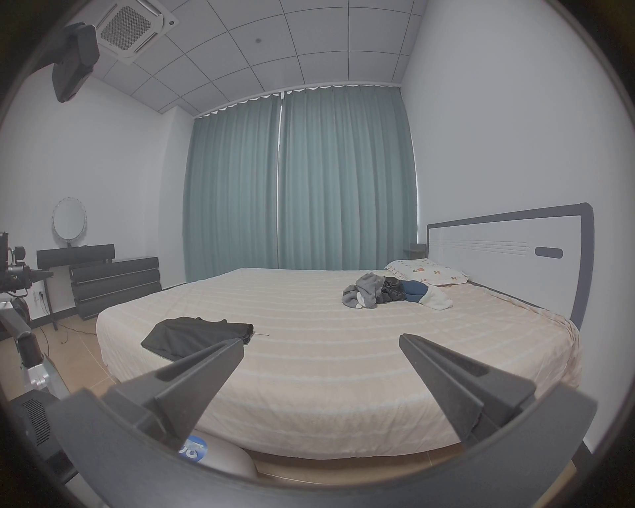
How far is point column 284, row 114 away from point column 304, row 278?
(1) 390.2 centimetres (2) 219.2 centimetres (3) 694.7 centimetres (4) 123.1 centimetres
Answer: (2)
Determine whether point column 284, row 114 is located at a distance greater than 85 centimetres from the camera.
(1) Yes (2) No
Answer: (1)
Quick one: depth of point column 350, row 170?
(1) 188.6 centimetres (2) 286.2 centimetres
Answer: (1)
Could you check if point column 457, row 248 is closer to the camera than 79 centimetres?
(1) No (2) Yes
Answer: (1)
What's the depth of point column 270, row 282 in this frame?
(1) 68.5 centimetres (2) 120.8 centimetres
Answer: (2)
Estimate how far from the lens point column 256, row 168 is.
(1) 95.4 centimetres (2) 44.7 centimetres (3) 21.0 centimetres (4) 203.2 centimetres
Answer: (4)
